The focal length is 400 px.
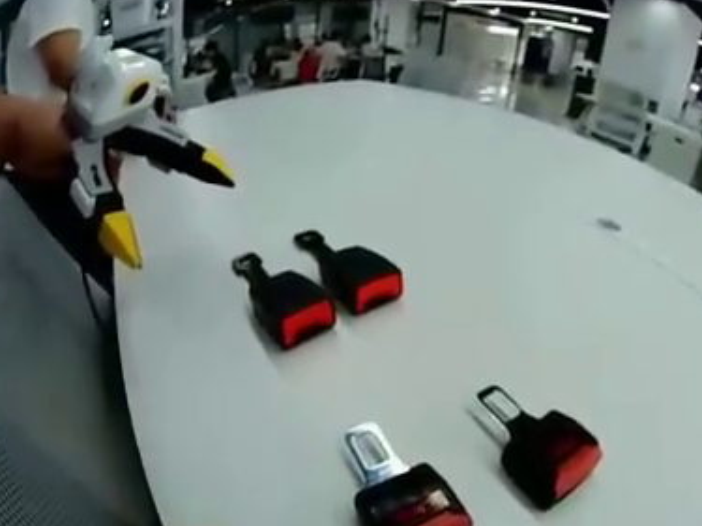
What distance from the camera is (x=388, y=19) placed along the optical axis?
14.565ft

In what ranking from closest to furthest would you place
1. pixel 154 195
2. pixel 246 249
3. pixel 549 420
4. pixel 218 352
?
pixel 549 420, pixel 218 352, pixel 246 249, pixel 154 195

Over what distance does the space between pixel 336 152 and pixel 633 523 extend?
70.7 cm

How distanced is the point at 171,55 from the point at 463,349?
4.66 meters

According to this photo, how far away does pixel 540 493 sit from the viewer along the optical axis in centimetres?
17.9

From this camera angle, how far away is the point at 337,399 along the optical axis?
0.858 ft

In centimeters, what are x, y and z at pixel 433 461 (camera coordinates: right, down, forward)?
(4.7, 12.0, 21.6)

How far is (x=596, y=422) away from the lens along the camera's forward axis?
0.737ft

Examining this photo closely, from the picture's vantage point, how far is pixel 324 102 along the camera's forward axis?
1231mm

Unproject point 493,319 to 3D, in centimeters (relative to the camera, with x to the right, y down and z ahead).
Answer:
(12.2, 4.7, 32.3)

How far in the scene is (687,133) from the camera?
235.9 cm

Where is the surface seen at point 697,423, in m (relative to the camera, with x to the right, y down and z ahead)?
(0.272, 0.117, 0.206)

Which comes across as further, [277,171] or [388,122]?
[388,122]

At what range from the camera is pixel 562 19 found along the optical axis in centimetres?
373.4

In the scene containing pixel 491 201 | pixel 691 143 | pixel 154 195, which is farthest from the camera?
pixel 691 143

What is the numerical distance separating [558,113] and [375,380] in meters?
4.38

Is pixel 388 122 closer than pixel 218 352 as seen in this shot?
No

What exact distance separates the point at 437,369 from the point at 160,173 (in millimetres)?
705

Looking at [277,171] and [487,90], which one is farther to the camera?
[487,90]

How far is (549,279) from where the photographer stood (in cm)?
37.3

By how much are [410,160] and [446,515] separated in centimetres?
60.6

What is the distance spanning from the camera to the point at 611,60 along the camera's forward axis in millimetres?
3246

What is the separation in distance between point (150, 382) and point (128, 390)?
0.073 feet
